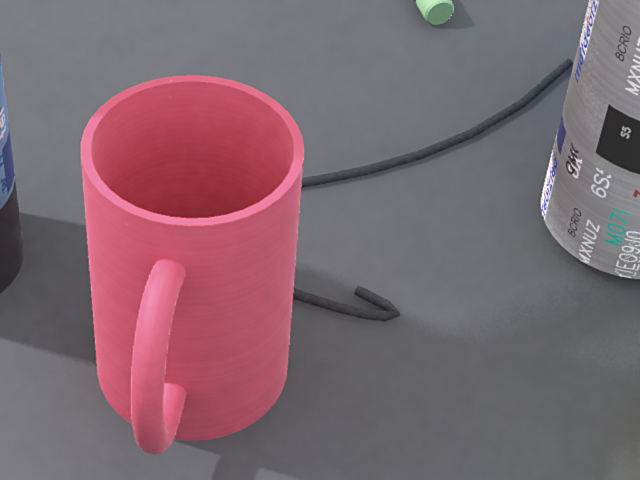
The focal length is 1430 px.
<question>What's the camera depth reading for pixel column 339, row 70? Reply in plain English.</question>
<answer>The range from the camera to pixel column 339, row 70 is 64.1 centimetres.</answer>
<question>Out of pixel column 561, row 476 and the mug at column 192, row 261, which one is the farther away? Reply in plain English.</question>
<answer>When pixel column 561, row 476 and the mug at column 192, row 261 are compared by camera distance, the farther is pixel column 561, row 476.</answer>
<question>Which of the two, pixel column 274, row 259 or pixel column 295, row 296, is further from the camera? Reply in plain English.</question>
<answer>In terms of distance to the camera, between pixel column 274, row 259 and pixel column 295, row 296 the larger belongs to pixel column 295, row 296.</answer>
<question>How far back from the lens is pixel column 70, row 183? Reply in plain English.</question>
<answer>From the viewpoint of this photo, pixel column 70, row 183 is 58.0 centimetres away.</answer>
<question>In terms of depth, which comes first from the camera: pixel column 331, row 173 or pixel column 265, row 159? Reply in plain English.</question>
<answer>Depth-wise, of pixel column 331, row 173 and pixel column 265, row 159, the nearer is pixel column 265, row 159.</answer>
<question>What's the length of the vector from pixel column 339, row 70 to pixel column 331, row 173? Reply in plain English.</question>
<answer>The actual distance between pixel column 339, row 70 and pixel column 331, row 173 is close to 7.2 centimetres.</answer>
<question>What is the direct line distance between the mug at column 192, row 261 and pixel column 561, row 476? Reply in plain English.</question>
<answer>The Euclidean distance from the mug at column 192, row 261 to pixel column 561, row 476 measures 15.7 centimetres.</answer>
